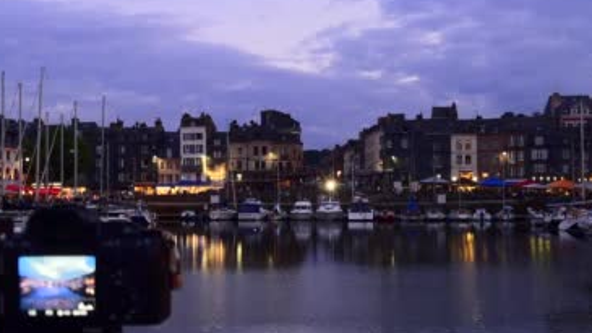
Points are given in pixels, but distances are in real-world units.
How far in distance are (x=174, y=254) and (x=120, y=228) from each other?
0.53 meters

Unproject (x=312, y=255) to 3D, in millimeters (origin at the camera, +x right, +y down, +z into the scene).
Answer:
(1075, 5923, 64211)

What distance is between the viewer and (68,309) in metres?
6.39

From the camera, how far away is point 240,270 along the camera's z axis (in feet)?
171

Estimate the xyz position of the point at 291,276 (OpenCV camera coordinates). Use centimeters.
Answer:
(-24, 545, 4780)

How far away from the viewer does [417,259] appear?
200 feet

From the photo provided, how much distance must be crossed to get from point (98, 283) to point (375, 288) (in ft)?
118

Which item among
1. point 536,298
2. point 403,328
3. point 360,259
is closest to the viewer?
point 403,328

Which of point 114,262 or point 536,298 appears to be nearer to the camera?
point 114,262

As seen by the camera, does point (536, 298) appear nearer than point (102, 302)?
No

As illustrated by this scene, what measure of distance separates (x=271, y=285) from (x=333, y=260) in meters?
16.6

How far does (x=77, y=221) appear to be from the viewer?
663cm

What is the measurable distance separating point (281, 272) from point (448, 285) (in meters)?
10.9

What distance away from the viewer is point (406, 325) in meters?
29.8

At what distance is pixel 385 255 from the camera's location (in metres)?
64.1

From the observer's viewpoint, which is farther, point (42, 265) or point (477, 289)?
point (477, 289)

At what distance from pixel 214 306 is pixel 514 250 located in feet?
127

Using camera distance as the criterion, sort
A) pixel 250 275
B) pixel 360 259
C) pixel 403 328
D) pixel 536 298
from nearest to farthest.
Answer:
pixel 403 328 < pixel 536 298 < pixel 250 275 < pixel 360 259

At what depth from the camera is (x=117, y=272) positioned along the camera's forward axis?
6.54 meters

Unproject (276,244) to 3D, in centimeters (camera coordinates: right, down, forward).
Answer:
(-159, 635, 7888)

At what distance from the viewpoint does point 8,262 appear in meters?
6.57

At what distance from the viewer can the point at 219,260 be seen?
6002 cm

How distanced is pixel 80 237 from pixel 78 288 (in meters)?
0.35
